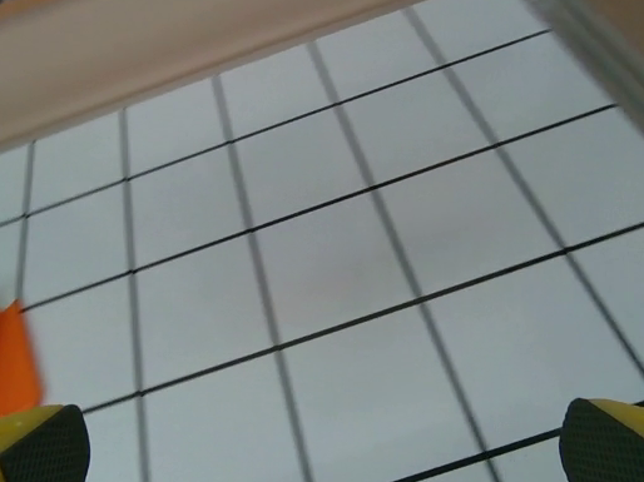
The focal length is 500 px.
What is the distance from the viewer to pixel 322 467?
0.286 meters

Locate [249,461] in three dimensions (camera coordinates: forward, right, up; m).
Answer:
(0.296, -0.044, -0.133)

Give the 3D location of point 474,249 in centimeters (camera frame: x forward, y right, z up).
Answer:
(34.0, 10.4, -0.6)

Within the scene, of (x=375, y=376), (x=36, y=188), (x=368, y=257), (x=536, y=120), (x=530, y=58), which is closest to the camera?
(x=375, y=376)

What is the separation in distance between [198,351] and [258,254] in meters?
0.082

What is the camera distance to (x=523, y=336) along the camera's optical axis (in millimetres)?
303

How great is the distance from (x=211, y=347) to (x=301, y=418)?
8.2cm

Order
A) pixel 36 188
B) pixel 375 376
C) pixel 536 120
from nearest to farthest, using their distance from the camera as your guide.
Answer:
pixel 375 376, pixel 536 120, pixel 36 188

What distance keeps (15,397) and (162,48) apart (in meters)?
0.346

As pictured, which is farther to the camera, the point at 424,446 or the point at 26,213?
the point at 26,213

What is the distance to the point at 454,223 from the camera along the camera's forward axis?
353 millimetres

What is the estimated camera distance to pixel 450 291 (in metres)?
0.330

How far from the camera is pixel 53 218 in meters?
0.434

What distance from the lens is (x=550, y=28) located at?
435 mm

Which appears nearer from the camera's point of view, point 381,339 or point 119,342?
point 381,339

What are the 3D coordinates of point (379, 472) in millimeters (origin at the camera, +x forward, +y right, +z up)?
(279, 32, -132)

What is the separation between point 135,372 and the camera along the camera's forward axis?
34.0 cm

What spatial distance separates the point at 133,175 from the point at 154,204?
0.046 m

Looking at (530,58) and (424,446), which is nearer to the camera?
(424,446)

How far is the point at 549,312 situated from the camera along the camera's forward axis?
30.7 centimetres

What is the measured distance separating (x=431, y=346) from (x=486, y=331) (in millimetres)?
35

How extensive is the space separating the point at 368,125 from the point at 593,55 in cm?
19.3

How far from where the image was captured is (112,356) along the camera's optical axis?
35.1cm
